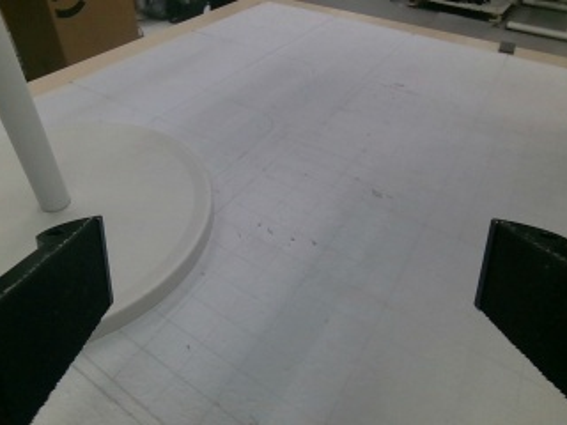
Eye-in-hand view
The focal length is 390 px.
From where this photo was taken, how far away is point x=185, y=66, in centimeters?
45.0 cm
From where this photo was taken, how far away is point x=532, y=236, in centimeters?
7.5 cm
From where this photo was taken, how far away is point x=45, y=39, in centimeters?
124.7 cm
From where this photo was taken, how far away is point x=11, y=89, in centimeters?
18.9 cm
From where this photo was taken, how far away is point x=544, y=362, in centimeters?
6.9 cm
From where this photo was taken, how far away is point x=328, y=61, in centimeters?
49.4 cm
